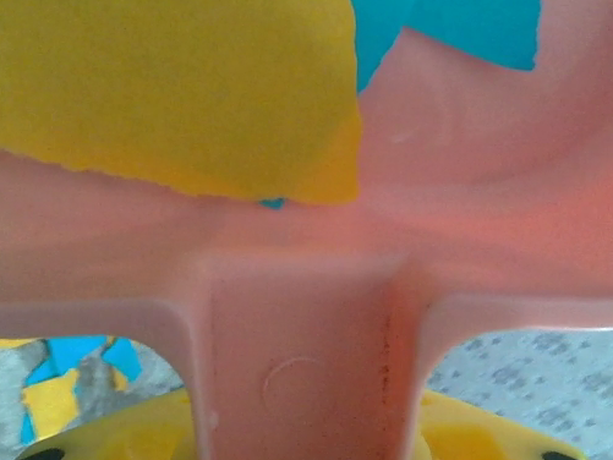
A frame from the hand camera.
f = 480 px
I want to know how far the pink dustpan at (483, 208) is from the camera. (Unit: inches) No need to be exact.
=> about 3in
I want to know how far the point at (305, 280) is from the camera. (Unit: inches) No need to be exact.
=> about 2in
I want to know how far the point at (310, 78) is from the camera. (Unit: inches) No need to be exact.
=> about 3in
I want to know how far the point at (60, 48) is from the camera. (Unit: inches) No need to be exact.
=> about 3in
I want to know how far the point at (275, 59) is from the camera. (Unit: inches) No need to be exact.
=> about 3in
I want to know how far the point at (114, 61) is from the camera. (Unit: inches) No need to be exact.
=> about 3in
